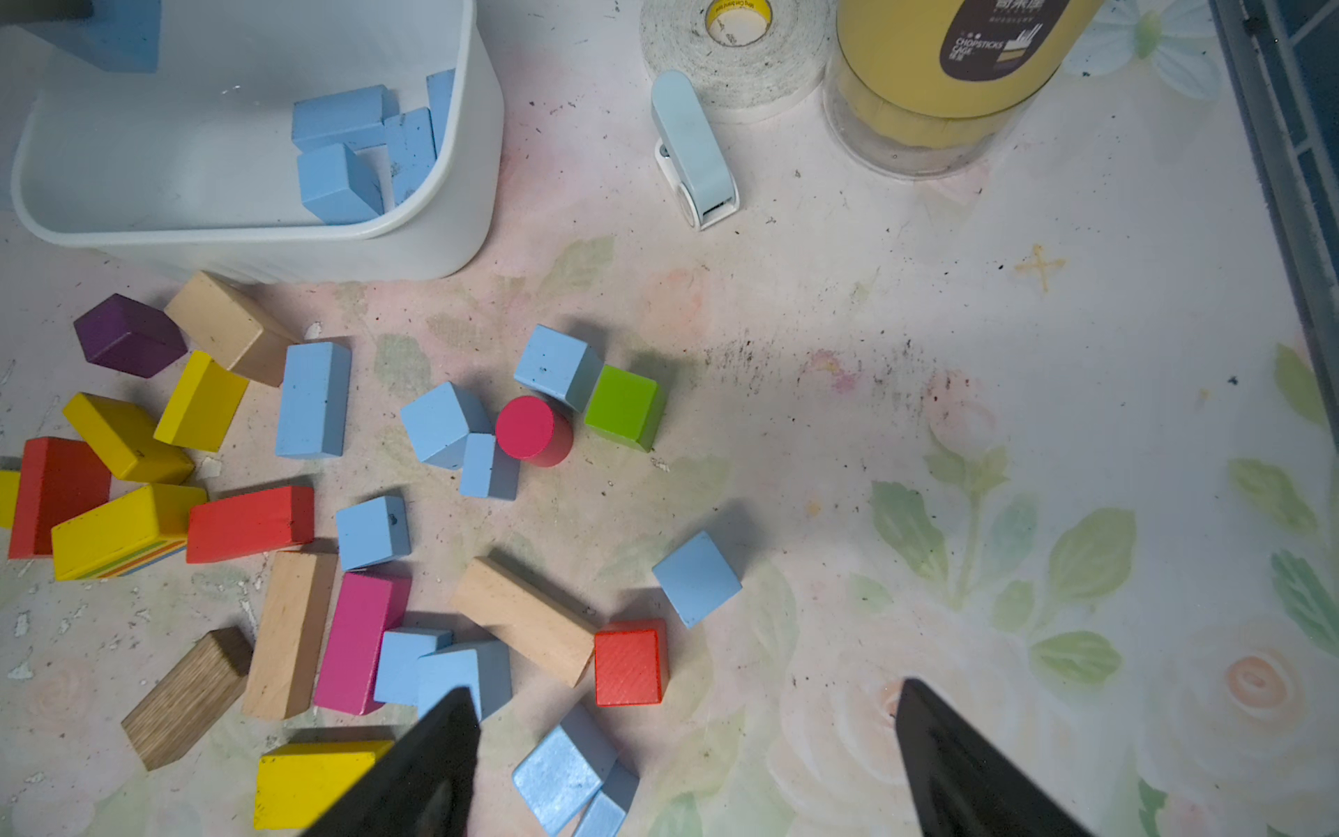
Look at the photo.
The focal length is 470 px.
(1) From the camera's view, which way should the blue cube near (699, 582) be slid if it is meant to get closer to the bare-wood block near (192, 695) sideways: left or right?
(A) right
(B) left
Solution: B
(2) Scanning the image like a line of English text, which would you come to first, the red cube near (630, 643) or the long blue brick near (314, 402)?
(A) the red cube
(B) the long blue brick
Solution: B
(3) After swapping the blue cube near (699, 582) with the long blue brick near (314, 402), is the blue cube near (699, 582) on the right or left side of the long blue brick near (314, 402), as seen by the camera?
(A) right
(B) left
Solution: B
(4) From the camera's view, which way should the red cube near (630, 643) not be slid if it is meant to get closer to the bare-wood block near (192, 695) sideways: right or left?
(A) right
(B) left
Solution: A
